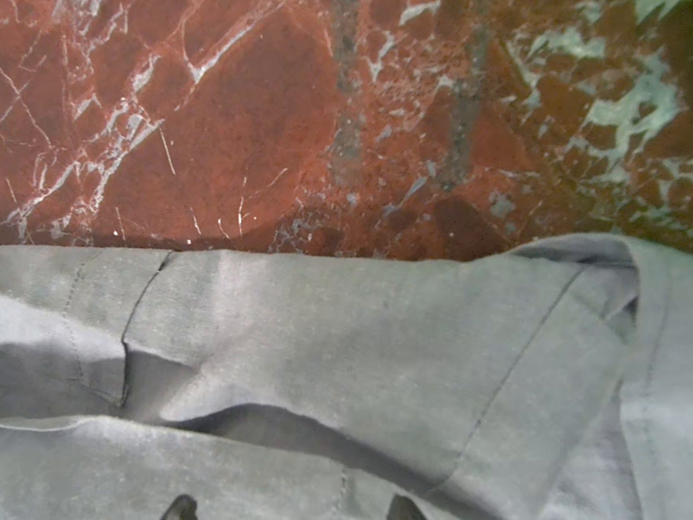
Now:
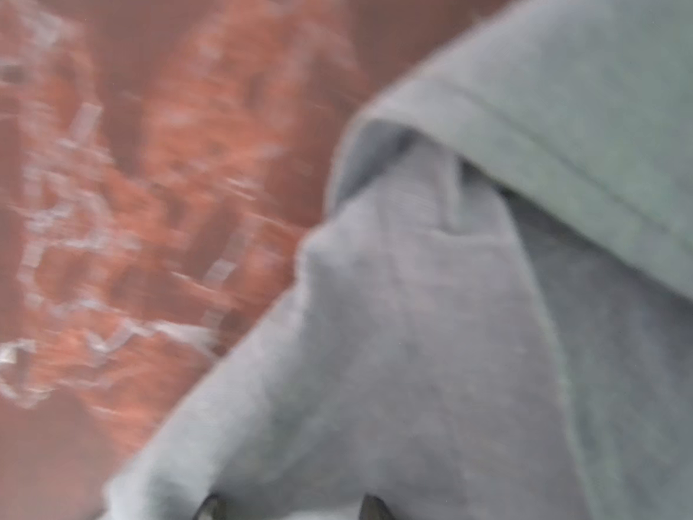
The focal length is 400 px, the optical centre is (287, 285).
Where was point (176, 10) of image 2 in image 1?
out of view
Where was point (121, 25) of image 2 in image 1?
out of view
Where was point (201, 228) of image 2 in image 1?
out of view
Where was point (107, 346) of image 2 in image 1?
out of view
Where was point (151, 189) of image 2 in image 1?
out of view
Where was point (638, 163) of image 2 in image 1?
out of view
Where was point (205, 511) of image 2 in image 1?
on the gripper
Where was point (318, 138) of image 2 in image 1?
out of view
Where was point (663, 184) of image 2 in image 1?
out of view
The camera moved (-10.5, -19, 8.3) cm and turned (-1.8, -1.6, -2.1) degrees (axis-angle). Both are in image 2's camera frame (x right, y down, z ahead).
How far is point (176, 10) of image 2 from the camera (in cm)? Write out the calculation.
In image 1: out of view, so can't triangulate
Depth by eye ≈ 10.7 cm
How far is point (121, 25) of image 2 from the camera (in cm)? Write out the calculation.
In image 1: out of view, so can't triangulate
Depth by eye ≈ 11.3 cm
